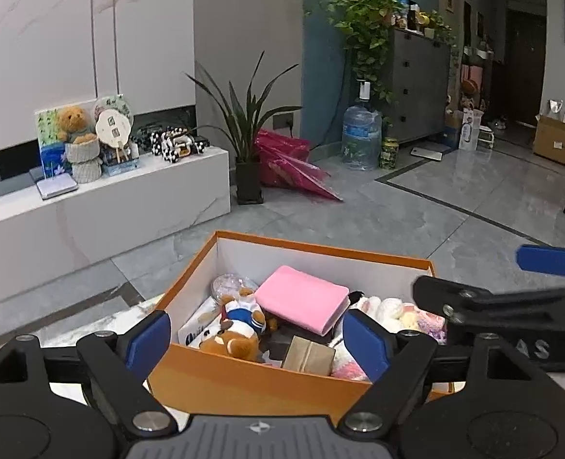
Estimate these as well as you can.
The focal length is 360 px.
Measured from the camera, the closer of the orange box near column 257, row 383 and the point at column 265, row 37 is the orange box near column 257, row 383.
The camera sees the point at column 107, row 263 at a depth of 116.1 centimetres.
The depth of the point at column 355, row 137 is 225.4 centimetres.
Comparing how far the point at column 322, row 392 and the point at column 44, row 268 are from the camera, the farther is the point at column 44, row 268.
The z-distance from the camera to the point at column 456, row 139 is 309.2 centimetres.
